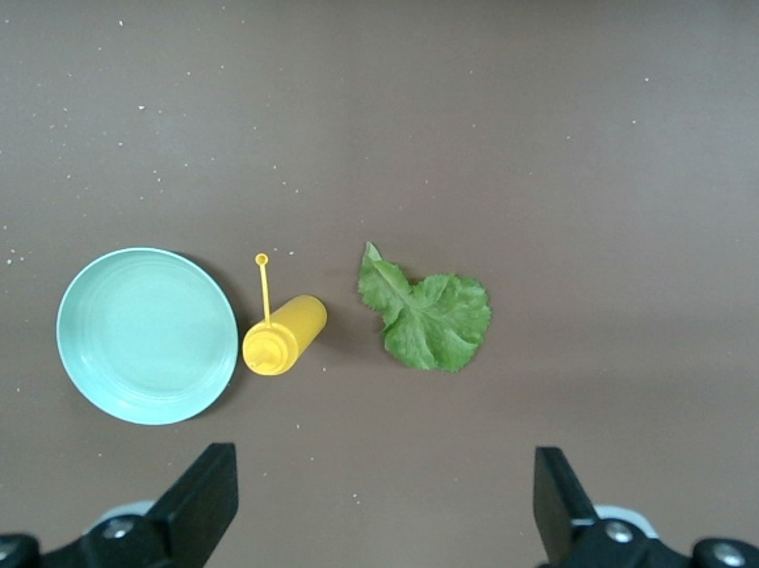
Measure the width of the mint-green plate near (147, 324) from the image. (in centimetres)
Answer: I'd estimate 19.8 cm.
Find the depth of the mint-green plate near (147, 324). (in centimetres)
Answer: 56.7 cm from the camera.
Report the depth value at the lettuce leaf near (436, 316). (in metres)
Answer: 0.564 m.
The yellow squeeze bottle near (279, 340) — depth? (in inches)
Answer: That's 16.7 in.
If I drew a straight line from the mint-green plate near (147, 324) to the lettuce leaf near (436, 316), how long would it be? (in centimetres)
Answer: Around 32.4 cm, point to point.
